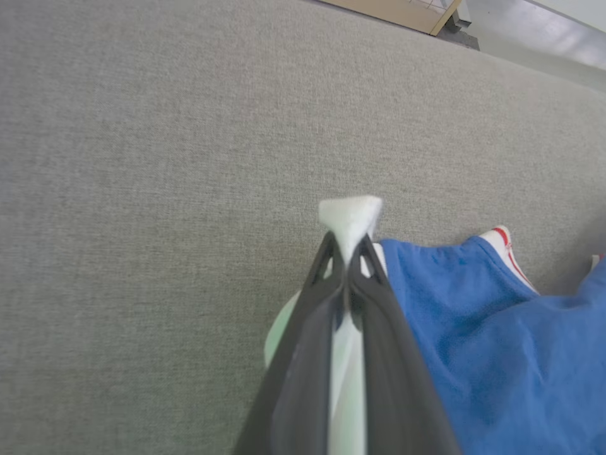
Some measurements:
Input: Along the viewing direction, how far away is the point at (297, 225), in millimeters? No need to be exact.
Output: ~175 mm.
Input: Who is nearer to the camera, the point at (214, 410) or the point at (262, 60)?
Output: The point at (214, 410).
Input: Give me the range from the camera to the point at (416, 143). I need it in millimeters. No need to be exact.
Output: ~211 mm.
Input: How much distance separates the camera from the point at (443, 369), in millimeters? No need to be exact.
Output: ~151 mm.
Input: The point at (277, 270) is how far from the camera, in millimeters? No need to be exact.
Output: ~167 mm.
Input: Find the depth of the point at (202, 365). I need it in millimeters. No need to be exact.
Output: ~150 mm.
